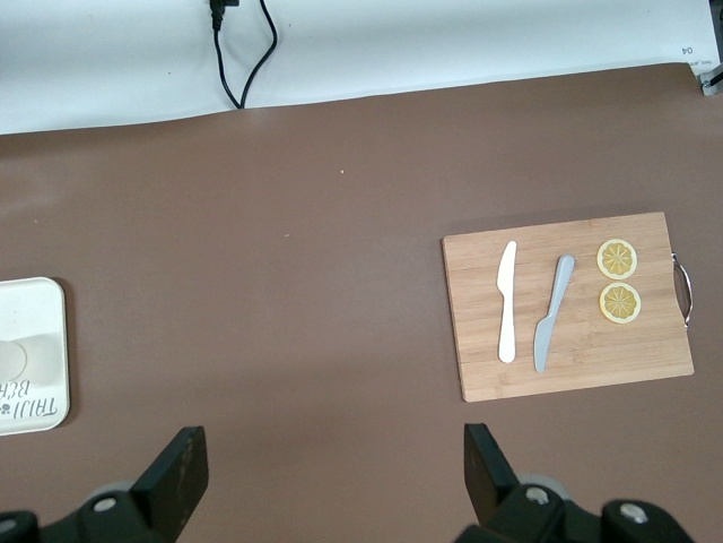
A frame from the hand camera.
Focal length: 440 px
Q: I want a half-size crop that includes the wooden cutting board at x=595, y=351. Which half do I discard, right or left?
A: Left.
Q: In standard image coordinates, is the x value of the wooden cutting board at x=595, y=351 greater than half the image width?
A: Yes.
